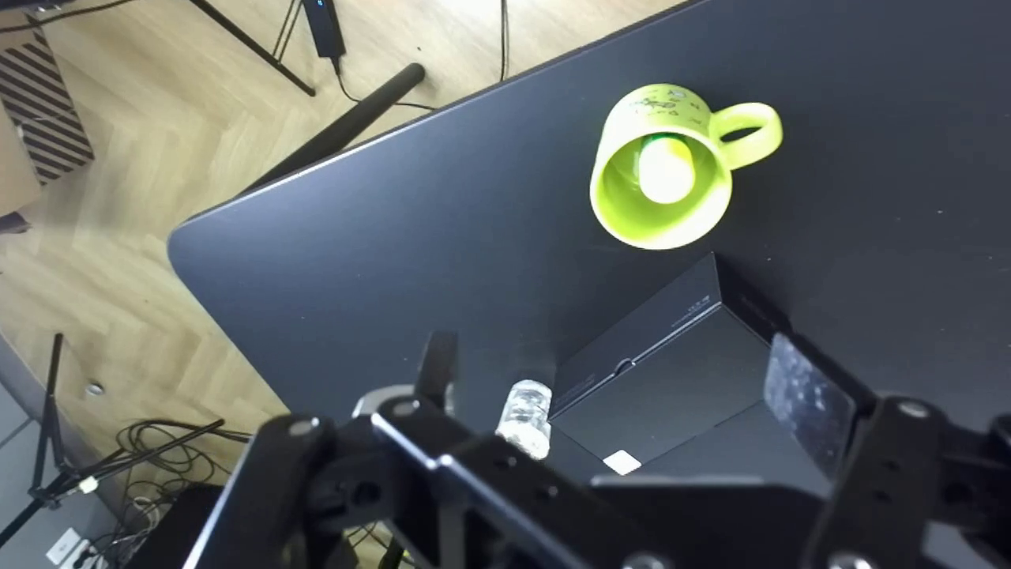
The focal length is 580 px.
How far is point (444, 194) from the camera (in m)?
0.512
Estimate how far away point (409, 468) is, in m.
0.107
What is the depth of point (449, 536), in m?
0.097
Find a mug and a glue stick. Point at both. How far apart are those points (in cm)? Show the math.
Mug: pixel (672, 107), depth: about 37.0 cm
Glue stick: pixel (665, 170), depth: about 33.5 cm
Offset across the image: about 5.0 cm
Depth offset = 37.0 - 33.5 = 3.5 cm
Straight-line distance = sqrt(offset across the image^2 + depth offset^2) = sqrt(5.0^2 + 3.5^2) = 6.1 cm
